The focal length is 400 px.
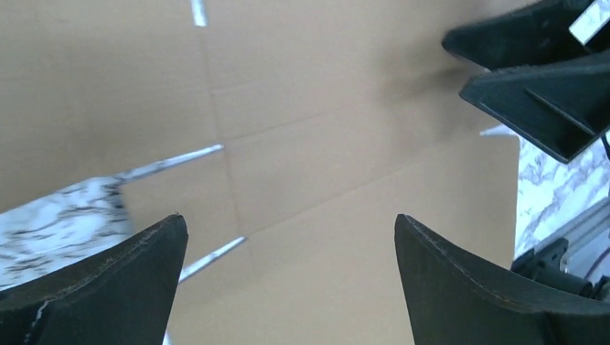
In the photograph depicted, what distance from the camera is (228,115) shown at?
0.21 meters

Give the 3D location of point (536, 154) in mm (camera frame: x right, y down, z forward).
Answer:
(271, -21, 457)

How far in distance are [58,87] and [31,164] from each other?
34 millimetres

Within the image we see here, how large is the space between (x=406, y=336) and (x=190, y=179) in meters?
0.27

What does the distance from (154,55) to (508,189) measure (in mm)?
390

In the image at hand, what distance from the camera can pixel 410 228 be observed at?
12.6 centimetres

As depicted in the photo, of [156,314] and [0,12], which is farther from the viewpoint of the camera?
[0,12]

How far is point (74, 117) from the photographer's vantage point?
171 mm

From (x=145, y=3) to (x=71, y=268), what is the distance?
0.431ft

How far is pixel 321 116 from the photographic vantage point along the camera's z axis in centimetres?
25.3

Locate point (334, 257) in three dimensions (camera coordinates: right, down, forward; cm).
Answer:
(2.1, 6.2, 29.0)

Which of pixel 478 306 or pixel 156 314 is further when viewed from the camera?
pixel 156 314

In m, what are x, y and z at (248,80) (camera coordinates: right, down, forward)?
(-0.031, -0.050, 0.216)

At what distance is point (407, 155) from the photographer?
1.028 feet

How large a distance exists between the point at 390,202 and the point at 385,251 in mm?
42

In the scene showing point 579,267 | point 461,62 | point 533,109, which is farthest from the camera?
point 579,267

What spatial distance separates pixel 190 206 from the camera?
21.3 centimetres

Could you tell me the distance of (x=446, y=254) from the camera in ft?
0.33

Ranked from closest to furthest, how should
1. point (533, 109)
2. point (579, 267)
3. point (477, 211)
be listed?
point (533, 109) < point (477, 211) < point (579, 267)

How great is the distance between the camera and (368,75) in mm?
269

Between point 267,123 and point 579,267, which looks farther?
point 579,267

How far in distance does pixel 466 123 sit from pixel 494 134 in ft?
0.18

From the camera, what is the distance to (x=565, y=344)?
2.04 inches
